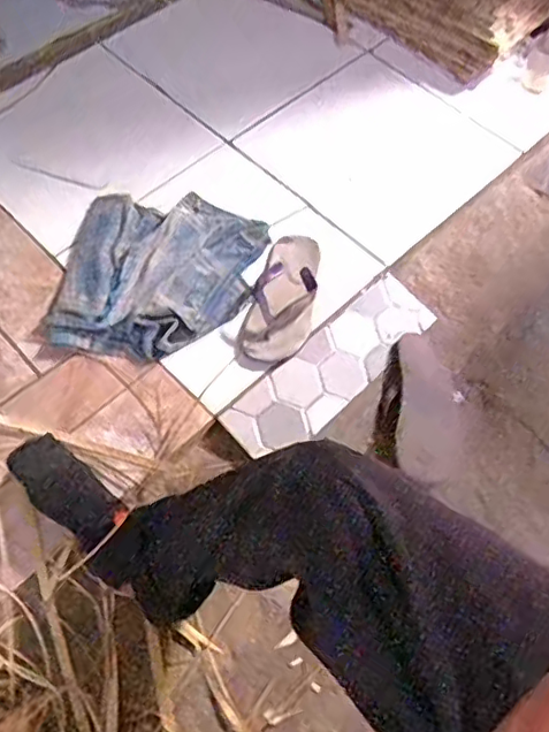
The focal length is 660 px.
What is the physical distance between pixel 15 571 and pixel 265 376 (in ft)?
1.432

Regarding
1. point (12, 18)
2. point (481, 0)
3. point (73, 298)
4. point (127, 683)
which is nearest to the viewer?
point (127, 683)

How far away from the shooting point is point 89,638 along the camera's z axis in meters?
0.838

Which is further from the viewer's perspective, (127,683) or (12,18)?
(12,18)

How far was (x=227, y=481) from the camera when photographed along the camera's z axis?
25.96 inches

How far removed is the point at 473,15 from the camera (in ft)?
3.889

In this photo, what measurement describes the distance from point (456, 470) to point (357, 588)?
50.0 cm

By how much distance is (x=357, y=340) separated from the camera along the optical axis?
1.038 m

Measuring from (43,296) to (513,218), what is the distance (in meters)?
0.837

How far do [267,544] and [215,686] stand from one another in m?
0.336

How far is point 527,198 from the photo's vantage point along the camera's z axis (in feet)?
3.962

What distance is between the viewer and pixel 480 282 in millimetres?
1147

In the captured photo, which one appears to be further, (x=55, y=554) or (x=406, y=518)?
(x=55, y=554)

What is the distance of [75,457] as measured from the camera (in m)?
0.902

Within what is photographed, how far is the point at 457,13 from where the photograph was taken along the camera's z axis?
1.186 m

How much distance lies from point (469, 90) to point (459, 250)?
0.347 meters

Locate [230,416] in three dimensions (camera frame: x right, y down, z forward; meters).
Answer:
(-0.065, 0.074, 0.965)

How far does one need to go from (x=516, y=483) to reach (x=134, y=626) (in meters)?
0.589

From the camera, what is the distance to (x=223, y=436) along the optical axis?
95.1 centimetres

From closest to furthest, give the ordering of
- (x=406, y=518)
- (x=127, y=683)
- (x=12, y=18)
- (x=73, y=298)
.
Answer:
(x=406, y=518), (x=127, y=683), (x=73, y=298), (x=12, y=18)

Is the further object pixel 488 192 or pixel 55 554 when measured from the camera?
pixel 488 192

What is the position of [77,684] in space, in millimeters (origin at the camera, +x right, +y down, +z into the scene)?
(-247, 399, 812)

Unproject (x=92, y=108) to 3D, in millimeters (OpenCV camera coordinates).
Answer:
(-341, -482, 1221)
